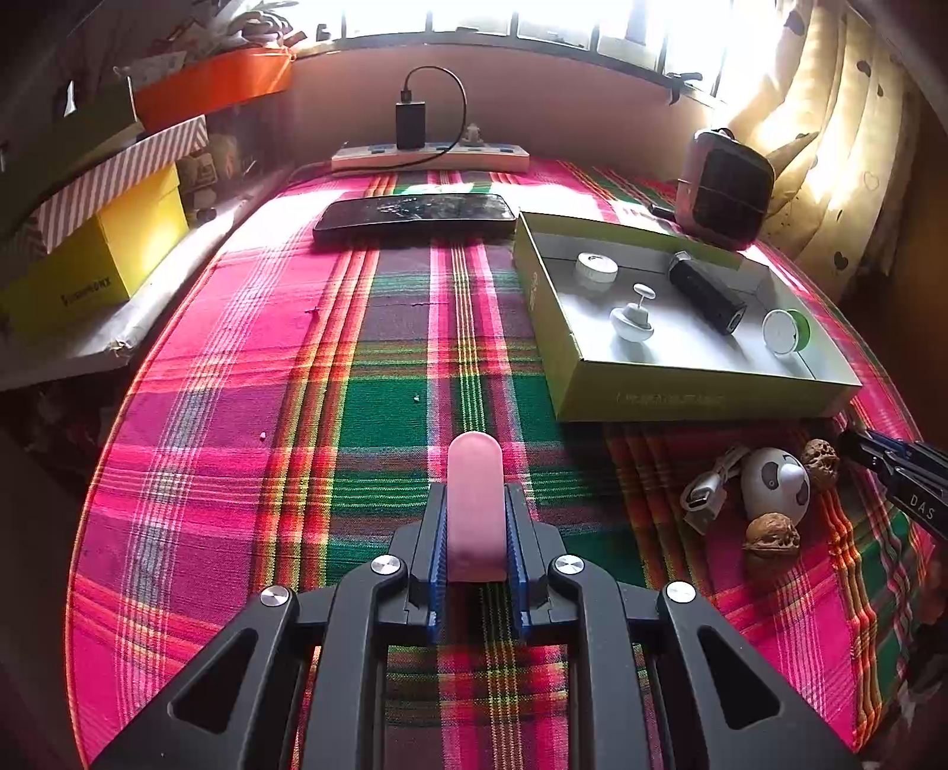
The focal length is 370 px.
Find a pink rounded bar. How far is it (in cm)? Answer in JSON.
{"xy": [474, 468], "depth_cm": 10.8}
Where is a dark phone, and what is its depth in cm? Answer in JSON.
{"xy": [415, 214], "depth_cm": 25.8}
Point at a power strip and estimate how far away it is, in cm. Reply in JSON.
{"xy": [429, 155], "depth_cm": 38.1}
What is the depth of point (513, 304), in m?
0.207
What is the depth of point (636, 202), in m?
0.389
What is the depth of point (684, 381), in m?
0.133
